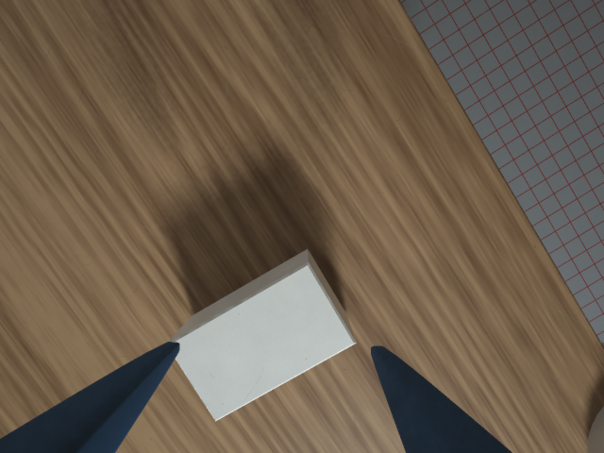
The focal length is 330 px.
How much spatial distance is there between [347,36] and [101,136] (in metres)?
0.165

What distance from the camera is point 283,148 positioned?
0.210 m

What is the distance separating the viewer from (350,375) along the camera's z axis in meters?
0.224

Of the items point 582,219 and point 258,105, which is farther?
point 582,219

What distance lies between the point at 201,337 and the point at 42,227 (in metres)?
0.135

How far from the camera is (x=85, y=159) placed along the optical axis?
0.212 meters

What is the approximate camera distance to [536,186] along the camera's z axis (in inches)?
39.88

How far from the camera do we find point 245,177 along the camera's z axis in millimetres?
212

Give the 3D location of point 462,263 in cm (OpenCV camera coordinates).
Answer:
(10.4, 2.4, 21.6)

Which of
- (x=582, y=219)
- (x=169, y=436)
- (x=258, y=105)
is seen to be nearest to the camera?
(x=258, y=105)

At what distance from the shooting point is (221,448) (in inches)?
9.05

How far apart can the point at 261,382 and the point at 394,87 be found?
18.8 centimetres

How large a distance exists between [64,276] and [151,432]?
0.398 feet

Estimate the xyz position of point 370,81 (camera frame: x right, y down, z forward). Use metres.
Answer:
(0.042, -0.089, 0.206)

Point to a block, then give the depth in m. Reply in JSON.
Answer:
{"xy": [262, 335], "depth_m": 0.176}

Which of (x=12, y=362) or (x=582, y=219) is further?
(x=582, y=219)

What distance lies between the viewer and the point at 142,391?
0.117 metres

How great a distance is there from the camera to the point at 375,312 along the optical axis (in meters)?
0.220
